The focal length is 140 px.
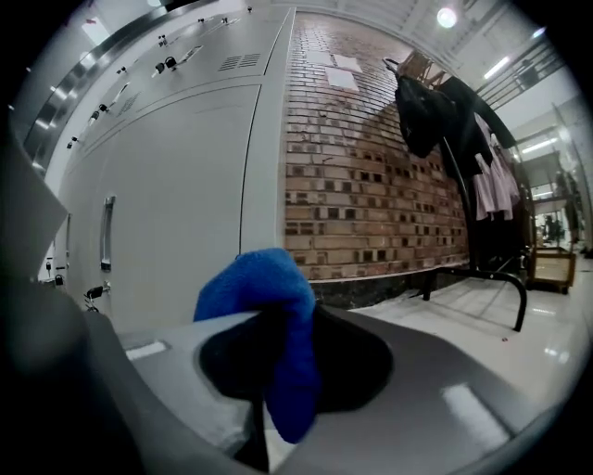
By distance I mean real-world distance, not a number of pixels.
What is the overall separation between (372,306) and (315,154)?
2.403ft

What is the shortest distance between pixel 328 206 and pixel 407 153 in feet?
2.113

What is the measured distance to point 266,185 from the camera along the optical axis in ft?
0.383

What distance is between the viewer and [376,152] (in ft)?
2.011

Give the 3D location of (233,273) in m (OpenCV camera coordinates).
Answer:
(-0.041, 0.024, 0.083)

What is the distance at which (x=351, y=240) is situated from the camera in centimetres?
57.4

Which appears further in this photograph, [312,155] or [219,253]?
[312,155]

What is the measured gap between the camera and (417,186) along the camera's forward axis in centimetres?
62.6

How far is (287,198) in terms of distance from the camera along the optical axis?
562mm

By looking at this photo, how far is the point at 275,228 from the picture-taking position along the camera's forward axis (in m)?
0.115

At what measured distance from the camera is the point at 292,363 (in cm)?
8.5

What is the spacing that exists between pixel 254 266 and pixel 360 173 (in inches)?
26.84

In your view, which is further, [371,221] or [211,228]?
[371,221]

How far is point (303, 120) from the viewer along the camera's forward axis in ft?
1.937

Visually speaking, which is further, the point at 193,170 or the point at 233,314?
the point at 193,170

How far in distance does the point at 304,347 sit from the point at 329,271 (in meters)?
0.494

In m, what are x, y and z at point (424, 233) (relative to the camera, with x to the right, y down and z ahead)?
(0.703, -0.016, 0.615)

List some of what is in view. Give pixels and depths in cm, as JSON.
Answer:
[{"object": "blue cloth", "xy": [265, 287], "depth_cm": 8.2}]
